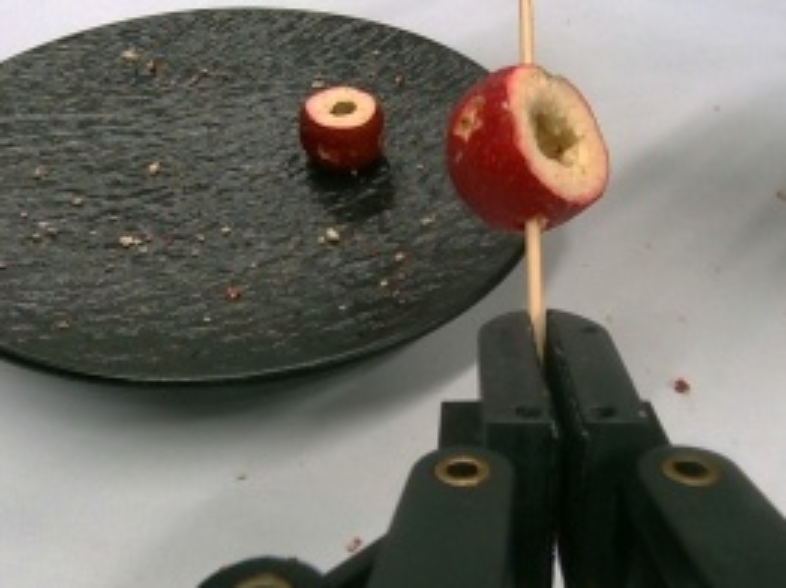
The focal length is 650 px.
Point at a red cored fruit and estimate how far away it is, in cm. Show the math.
Pixel: (526, 154)
Edges: (480, 84), (568, 217)
Apparent size = sqrt((568 - 480)**2 + (217 - 84)**2) = 159 px
Real size ~ 2.3 cm
Depth = focal length * real size / apparent size = 650 * 2.3 / 159 = 9.4 cm
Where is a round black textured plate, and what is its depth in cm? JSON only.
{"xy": [118, 232], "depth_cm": 20.3}
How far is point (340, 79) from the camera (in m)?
0.272
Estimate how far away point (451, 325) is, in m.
0.206
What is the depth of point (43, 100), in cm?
23.3
